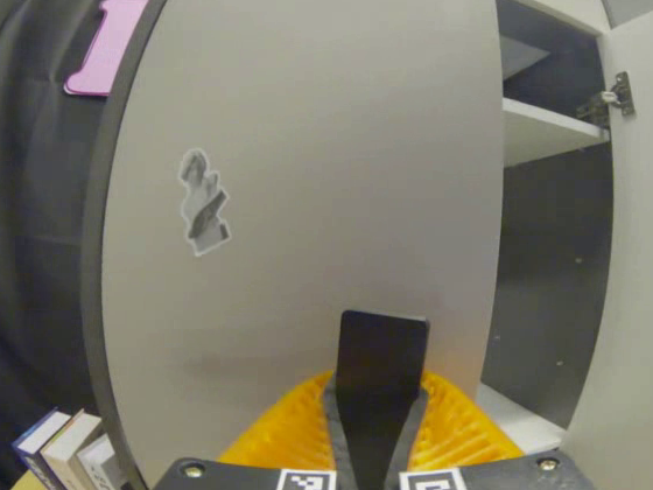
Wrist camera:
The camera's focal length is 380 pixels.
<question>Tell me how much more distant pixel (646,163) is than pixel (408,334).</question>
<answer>Relative to pixel (408,334), pixel (646,163) is further back by 6.2 inches.</answer>
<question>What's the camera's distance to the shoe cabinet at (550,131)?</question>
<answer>Relative to the camera, the shoe cabinet at (550,131) sits at a depth of 14.4 inches.</answer>
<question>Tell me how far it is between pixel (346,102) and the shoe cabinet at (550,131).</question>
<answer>The real-world distance between pixel (346,102) and the shoe cabinet at (550,131) is approximately 12.6 inches.</answer>
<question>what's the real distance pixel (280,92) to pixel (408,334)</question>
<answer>The straight-line distance between pixel (280,92) and pixel (408,334) is 6.4 inches.</answer>
